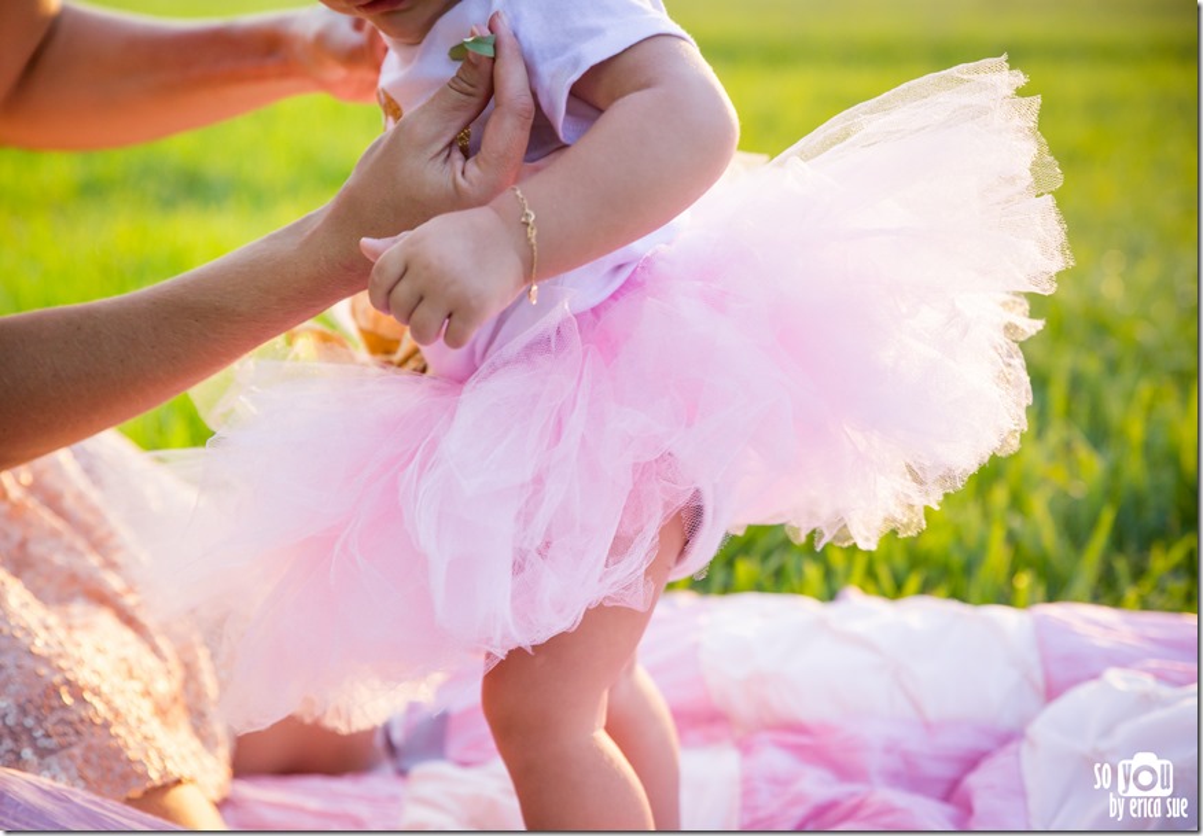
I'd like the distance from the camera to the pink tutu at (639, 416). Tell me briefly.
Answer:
I'd estimate 891 mm.
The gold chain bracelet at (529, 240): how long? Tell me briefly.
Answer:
46 mm.
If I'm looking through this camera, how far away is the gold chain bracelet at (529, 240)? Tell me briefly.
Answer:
828 mm from the camera.
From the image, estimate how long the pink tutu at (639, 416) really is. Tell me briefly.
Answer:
Approximately 420 mm.
